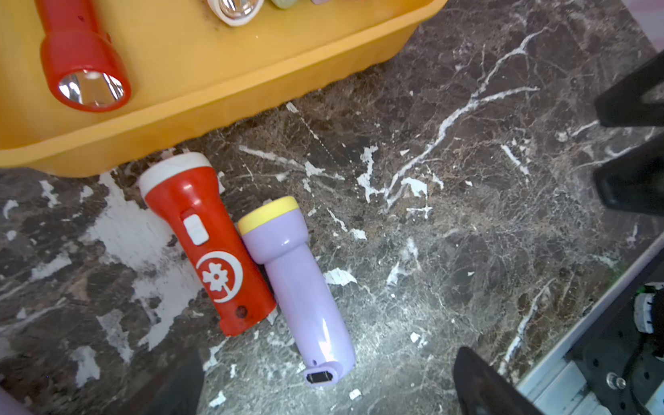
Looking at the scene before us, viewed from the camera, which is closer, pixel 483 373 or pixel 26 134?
pixel 483 373

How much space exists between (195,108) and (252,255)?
0.093 m

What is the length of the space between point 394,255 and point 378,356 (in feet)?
0.252

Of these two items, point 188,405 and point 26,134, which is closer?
point 188,405

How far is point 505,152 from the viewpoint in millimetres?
278

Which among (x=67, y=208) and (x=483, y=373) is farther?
(x=67, y=208)

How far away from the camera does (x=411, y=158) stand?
255 mm

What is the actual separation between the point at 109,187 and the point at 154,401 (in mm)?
191

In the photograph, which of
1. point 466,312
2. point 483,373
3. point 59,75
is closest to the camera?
point 483,373

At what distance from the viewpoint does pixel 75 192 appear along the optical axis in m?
0.196

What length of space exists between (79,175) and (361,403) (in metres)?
0.256

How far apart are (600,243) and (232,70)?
0.394 metres

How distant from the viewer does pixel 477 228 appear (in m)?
0.256

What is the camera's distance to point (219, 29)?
23.7 centimetres

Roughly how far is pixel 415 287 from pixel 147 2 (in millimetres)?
324

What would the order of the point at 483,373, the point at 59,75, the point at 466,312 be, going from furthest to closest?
1. the point at 466,312
2. the point at 59,75
3. the point at 483,373

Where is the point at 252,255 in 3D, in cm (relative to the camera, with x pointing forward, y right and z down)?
(18.3, -5.4, 3.1)

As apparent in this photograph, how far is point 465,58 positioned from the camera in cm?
29.0

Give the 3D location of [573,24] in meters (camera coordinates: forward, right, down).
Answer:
(0.334, 0.297, -0.211)

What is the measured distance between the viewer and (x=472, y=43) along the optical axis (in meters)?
0.296

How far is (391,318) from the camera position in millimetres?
224

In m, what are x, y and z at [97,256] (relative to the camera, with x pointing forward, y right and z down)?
(0.191, -0.168, 0.033)

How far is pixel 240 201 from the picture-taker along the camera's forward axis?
21.8 cm
